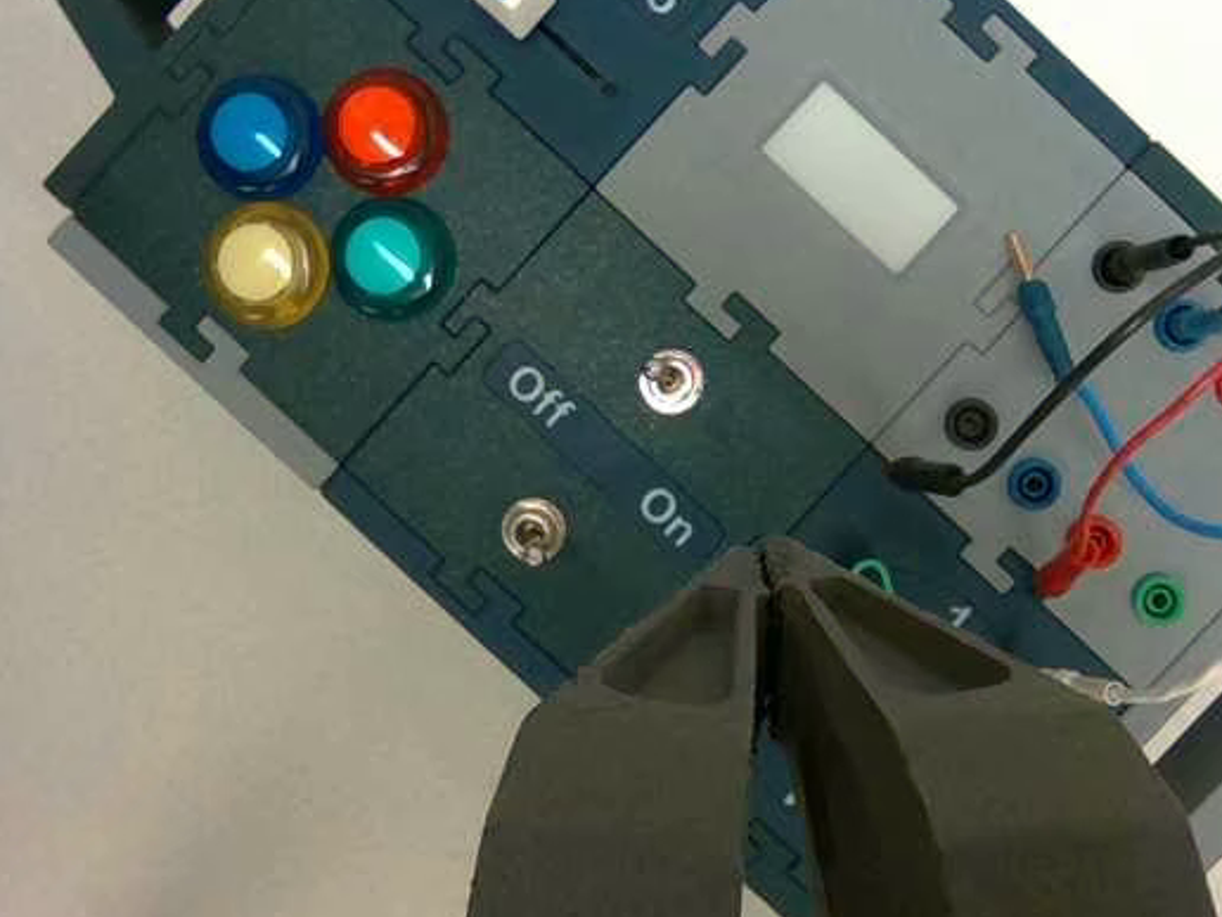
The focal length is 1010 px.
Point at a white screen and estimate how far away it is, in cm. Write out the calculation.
Position in the image: (860, 176)
Endpoints: (789, 113), (929, 241)
Apparent size = √((929 - 789)² + (241 - 113)²) = 190 px
Real size ≈ 4.9 cm
Depth = focal length · real size / apparent size = 1010 · 4.9 / 190 = 26.0 cm
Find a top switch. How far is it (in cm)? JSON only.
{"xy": [671, 385], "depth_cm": 26.3}
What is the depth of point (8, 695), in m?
0.358
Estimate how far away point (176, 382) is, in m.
0.351
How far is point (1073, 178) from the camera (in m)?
0.260
